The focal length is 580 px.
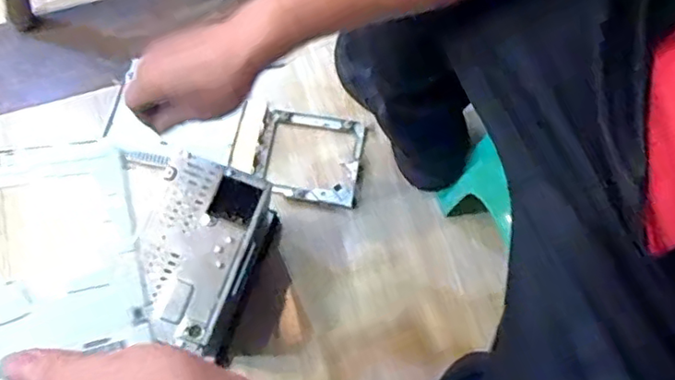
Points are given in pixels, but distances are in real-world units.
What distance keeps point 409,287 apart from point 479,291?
0.09 meters

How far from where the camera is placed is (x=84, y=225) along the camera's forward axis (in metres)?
0.30

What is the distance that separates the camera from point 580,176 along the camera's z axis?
1.243 ft

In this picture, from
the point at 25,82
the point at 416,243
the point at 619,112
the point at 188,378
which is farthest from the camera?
the point at 25,82

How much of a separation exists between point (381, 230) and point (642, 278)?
427 millimetres

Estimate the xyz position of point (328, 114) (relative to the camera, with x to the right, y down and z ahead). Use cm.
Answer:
(-1.2, -10.4, 80.4)

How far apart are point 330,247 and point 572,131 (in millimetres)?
416

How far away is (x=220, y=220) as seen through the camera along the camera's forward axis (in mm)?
567

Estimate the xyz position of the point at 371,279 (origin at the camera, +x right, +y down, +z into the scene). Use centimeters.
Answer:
(4.3, 11.3, 73.8)

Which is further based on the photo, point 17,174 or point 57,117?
point 57,117

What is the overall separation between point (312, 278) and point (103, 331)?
0.46 metres

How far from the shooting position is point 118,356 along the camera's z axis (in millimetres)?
247

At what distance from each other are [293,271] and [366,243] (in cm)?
10.0

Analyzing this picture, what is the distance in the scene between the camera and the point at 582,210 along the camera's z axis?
373 millimetres

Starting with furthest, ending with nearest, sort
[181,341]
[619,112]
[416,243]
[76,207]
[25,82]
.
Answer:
[25,82]
[416,243]
[181,341]
[619,112]
[76,207]

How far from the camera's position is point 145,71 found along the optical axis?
1.446 ft

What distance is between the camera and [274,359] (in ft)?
2.31

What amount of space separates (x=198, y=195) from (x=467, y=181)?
1.013ft

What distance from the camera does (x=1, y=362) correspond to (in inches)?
10.46

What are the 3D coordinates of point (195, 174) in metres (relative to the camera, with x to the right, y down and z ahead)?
(-0.140, -0.015, 0.577)

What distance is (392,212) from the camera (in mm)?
762

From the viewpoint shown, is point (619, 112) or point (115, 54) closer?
point (619, 112)

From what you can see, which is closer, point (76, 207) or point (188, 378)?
point (188, 378)
